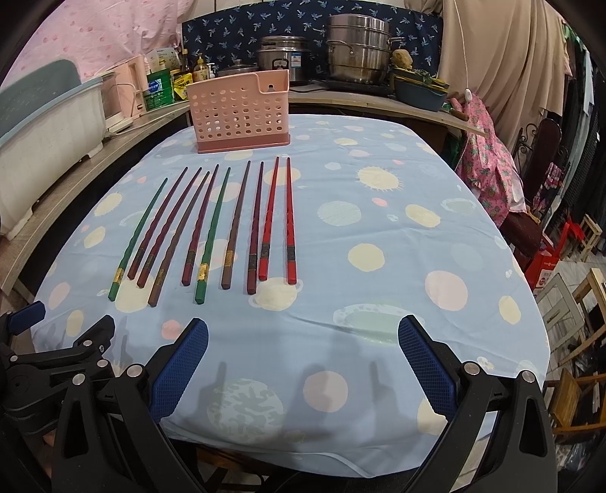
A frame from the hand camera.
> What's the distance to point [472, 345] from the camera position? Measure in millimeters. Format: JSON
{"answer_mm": 149}
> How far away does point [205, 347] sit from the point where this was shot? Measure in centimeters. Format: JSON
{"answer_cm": 10.7}
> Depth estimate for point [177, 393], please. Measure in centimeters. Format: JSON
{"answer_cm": 7.1}
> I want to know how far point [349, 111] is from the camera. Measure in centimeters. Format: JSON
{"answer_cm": 69.2}
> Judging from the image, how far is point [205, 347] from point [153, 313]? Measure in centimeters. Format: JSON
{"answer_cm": 10.6}
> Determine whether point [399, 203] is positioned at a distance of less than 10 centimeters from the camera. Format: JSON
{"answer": false}
